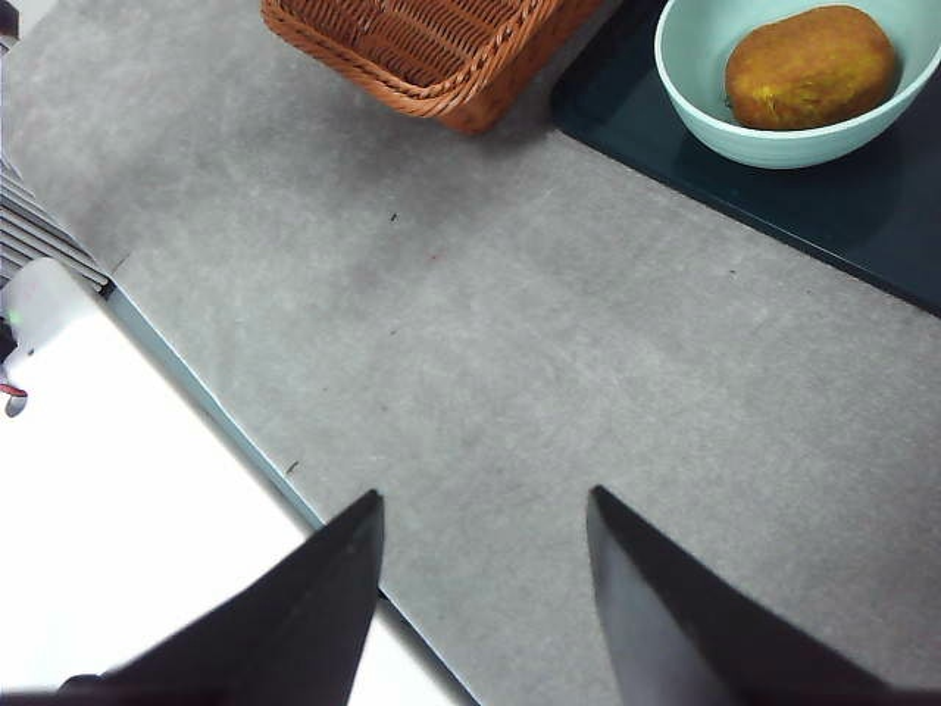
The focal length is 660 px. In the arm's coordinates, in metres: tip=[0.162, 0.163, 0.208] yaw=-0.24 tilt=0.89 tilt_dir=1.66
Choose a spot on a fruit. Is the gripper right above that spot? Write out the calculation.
Fruit: at (809, 66)
Spot straight below the gripper: (642, 604)
Error right in the picture: about 0.099 m
Error up in the picture: about 0.209 m
Picture right, in the arm's axes = (cos(yaw), sin(yaw)) = (cos(-0.24), sin(-0.24)) = (0.971, -0.238)
Picture up, in the arm's axes = (-sin(yaw), cos(yaw)) = (0.238, 0.971)
Move = error right * picture right + error up * picture up = 0.099 * (0.971, -0.238) + 0.209 * (0.238, 0.971) = (0.146, 0.179) m
New position = tip + move = (0.162, 0.163) + (0.146, 0.179) = (0.308, 0.342) m
Length of the move = sqrt(0.146^2 + 0.179^2) = 0.231 m
Lined up (within 0.02 m)? 0.231 >= 0.02, so no
